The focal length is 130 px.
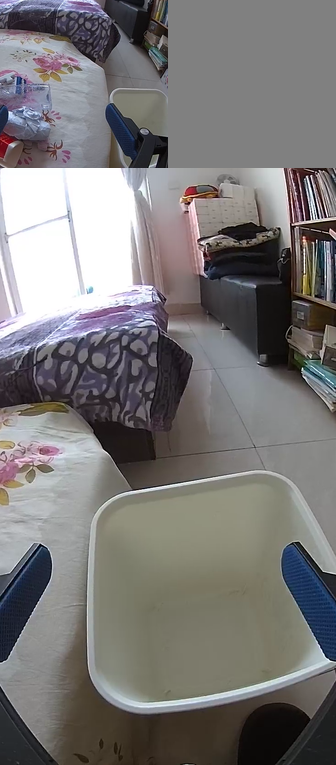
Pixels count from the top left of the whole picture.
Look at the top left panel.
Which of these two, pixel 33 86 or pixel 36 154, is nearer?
pixel 36 154

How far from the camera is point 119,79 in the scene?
80.3 centimetres

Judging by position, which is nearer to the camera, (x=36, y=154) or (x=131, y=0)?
(x=36, y=154)

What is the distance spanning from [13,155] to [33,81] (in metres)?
0.20

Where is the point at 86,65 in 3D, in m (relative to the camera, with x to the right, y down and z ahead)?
(0.009, -0.057, 0.393)

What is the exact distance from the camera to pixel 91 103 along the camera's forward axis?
0.954ft

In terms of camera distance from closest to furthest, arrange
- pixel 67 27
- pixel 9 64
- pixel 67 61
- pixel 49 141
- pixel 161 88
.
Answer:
pixel 49 141 < pixel 9 64 < pixel 67 61 < pixel 67 27 < pixel 161 88

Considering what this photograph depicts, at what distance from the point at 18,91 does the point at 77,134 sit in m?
0.16

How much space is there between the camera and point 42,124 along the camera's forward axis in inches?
7.71

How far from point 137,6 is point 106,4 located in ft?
3.33

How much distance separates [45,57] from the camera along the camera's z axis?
0.37m

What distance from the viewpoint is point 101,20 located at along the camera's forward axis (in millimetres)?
559

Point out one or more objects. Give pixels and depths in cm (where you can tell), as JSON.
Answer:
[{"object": "clear plastic bottle", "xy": [12, 96]}, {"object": "purple cover", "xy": [29, 12], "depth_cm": 50.8}, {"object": "floral-clothed table", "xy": [75, 83], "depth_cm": 32.7}, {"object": "crumpled blue-grey paper wad", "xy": [29, 123], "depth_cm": 17.6}]

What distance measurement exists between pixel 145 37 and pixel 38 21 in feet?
3.50

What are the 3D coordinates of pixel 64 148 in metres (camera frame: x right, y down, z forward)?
(-0.030, 0.119, 0.206)

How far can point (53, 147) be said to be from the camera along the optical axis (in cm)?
20.2

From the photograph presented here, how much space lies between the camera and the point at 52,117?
246 mm

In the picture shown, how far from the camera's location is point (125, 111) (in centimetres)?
38.5
